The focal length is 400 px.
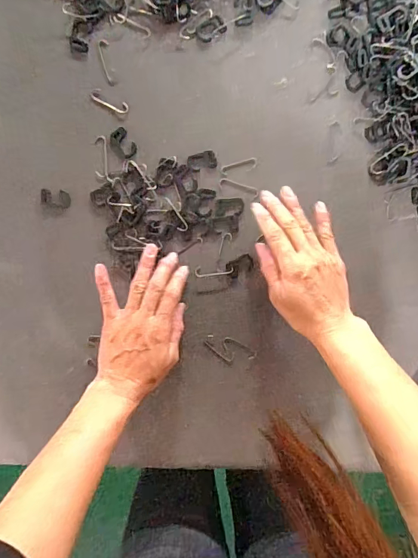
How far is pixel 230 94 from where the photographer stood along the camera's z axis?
1.382 feet

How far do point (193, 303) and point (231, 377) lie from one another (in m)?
0.097

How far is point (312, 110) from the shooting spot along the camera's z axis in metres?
0.426

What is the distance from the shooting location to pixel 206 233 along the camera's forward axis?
1.433 ft

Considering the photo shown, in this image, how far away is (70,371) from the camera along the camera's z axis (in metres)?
0.443

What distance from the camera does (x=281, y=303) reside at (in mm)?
393

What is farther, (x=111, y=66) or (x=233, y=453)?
(x=233, y=453)

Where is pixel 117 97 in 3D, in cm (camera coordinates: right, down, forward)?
(-9.6, -18.9, 42.0)

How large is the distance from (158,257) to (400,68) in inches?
12.33

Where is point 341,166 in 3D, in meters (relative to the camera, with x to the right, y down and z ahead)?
(0.144, -0.121, 0.435)

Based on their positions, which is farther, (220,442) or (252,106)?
(220,442)

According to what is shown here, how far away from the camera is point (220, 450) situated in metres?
0.467

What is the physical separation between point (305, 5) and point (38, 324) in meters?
0.437

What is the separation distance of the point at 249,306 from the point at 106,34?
32.2 centimetres

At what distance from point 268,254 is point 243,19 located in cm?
24.5

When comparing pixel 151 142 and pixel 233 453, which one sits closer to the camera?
pixel 151 142

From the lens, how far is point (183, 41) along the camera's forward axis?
41.3cm

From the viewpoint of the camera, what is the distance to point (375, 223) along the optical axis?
44.3cm

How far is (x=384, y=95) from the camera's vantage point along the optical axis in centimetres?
42.1

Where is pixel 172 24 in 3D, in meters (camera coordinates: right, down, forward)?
(-0.037, -0.260, 0.410)

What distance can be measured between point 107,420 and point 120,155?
26.5 cm
